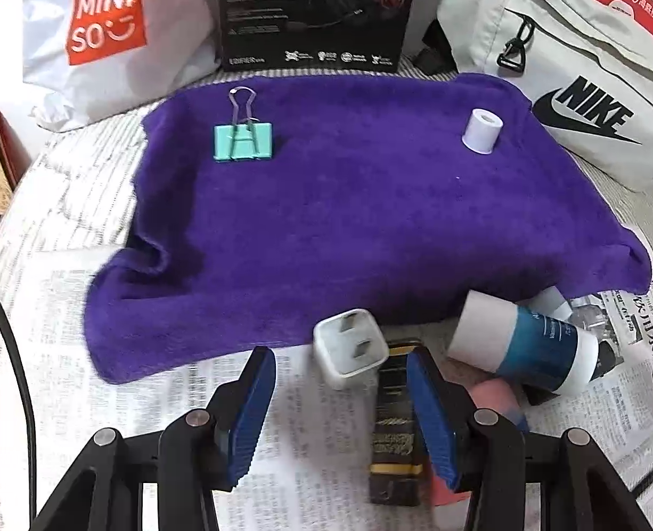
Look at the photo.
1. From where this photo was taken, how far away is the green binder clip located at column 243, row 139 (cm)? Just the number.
21.9
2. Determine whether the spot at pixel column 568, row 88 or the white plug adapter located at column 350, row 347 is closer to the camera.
white plug adapter located at column 350, row 347
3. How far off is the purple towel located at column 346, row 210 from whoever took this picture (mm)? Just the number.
204
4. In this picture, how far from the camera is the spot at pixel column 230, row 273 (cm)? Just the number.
17.5
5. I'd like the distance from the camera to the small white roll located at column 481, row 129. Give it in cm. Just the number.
23.8
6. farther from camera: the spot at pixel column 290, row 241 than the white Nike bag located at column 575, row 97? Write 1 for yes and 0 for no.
0
